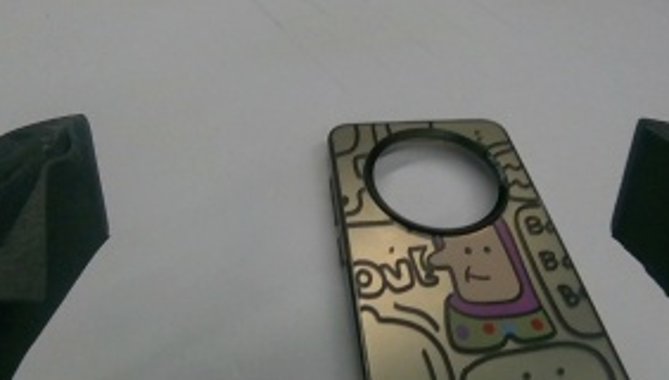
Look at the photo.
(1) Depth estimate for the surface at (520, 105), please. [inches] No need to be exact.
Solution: 10
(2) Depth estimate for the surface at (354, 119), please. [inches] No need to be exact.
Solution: 10
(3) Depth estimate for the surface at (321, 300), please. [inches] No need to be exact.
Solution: 7
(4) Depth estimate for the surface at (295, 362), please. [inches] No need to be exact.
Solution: 7
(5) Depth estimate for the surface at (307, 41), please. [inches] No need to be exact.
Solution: 11
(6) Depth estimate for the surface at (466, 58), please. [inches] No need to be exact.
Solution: 11
